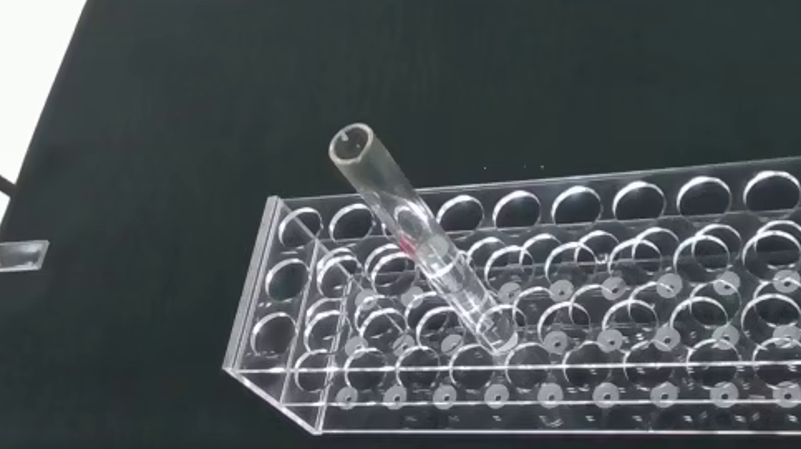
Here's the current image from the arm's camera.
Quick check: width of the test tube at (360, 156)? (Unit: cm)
1.6 centimeters
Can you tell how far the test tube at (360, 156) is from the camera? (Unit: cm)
31.6 centimeters
